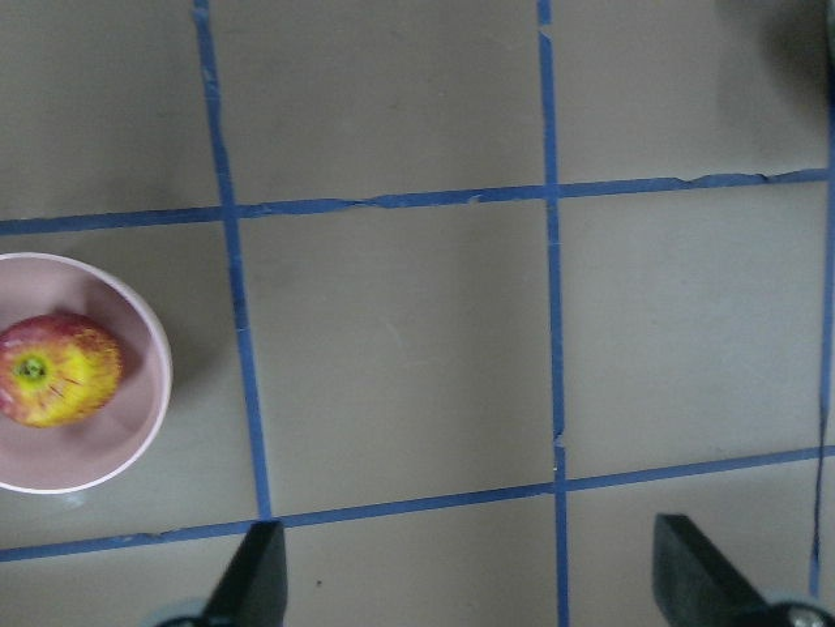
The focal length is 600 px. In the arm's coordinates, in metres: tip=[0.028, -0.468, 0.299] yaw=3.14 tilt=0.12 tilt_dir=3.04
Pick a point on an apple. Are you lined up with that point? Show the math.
Apple: pixel (59, 358)
Where the gripper would land: (388, 349)
Gap right in the picture ≈ -0.202 m
Gap up in the picture ≈ 0.014 m
Picture right, in the arm's axes = (cos(yaw), sin(yaw)) = (cos(3.14), sin(3.14)) = (-1.000, 0.002)
Picture up, in the arm's axes = (-sin(yaw), cos(yaw)) = (-0.002, -1.000)
Move = gap right * picture right + gap up * picture up = -0.202 * (-1.000, 0.002) + 0.014 * (-0.002, -1.000) = (0.202, -0.014) m
Target = tip + move = (0.028, -0.468) + (0.202, -0.014) = (0.230, -0.482) m
Distance to move = sqrt(0.202^2 + (-0.014)^2) = 0.202 m
Lined up (within 0.02 m)? 0.202 >= 0.02, so no
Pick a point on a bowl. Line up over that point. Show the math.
Bowl: pixel (56, 460)
Where the gripper would land: (388, 349)
Gap right in the picture ≈ -0.223 m
Gap up in the picture ≈ -0.059 m
Picture right, in the arm's axes = (cos(yaw), sin(yaw)) = (cos(3.14), sin(3.14)) = (-1.000, 0.002)
Picture up, in the arm's axes = (-sin(yaw), cos(yaw)) = (-0.002, -1.000)
Move = gap right * picture right + gap up * picture up = -0.223 * (-1.000, 0.002) + (-0.059) * (-0.002, -1.000) = (0.223, 0.059) m
Target = tip + move = (0.028, -0.468) + (0.223, 0.059) = (0.251, -0.409) m
Distance to move = sqrt(0.223^2 + 0.059^2) = 0.231 m
Lined up before the move (within 0.02 m)? 0.231 >= 0.02, so no
